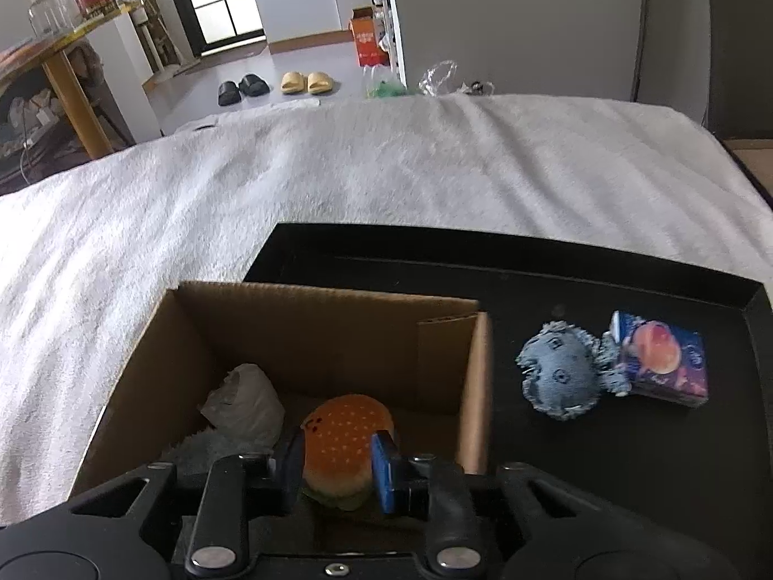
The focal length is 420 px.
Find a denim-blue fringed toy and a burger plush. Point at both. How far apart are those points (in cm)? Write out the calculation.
Denim-blue fringed toy: at (558, 380), depth ≈ 20.1 cm
Burger plush: at (346, 444), depth ≈ 18.0 cm
Difference across the image ≈ 11.7 cm
Depth difference = 20.1 − 18.0 = 2.1 cm
Straight-line distance = √(difference across the image² + depth difference²) = √(11.7² + 2.1²) = 11.9 cm
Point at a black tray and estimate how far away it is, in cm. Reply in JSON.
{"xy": [578, 282], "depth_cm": 25.0}
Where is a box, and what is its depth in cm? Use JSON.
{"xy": [327, 327], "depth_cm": 17.7}
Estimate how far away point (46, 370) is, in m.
0.307
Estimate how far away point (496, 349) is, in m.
0.236
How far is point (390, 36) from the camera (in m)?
1.249
